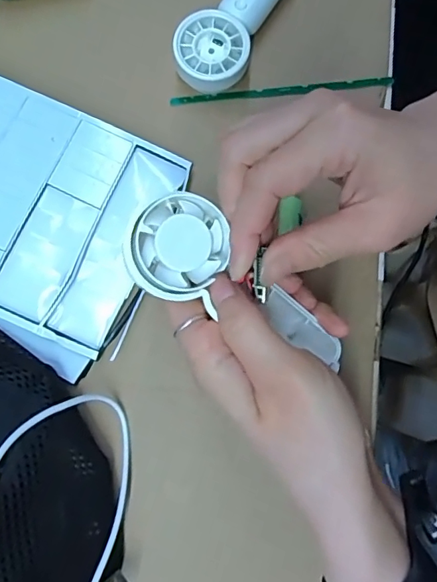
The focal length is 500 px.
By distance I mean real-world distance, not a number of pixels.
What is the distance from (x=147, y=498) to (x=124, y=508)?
0.013 metres

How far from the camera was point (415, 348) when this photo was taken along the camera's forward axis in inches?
15.71

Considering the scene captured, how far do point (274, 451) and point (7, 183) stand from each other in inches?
8.18

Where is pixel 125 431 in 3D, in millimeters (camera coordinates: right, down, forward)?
(-55, 77, 304)

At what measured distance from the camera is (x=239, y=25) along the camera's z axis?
28.3 cm

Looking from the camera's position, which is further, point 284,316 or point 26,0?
point 26,0

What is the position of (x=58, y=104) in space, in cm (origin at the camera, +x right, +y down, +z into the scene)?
(-10.0, -11.7, 28.7)

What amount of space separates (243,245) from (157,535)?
192 mm

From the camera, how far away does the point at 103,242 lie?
11.70 inches

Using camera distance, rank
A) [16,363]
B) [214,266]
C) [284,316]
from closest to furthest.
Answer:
[214,266]
[284,316]
[16,363]

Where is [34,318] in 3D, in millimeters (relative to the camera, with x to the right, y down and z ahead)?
(-107, 13, 290)

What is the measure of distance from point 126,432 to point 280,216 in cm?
16.5

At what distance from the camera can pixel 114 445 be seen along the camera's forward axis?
300 mm

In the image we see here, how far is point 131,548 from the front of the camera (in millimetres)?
302

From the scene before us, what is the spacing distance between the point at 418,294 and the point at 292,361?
0.797ft

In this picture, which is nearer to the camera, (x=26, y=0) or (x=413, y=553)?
(x=413, y=553)

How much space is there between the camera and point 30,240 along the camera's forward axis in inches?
11.30

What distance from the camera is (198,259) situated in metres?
0.211

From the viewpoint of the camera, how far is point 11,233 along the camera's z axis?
11.20 inches

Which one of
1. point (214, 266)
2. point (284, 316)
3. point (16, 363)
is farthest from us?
point (16, 363)

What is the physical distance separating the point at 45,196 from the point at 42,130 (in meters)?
0.041

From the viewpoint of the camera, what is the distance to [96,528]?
0.946 ft

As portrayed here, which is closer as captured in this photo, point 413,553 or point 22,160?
point 413,553
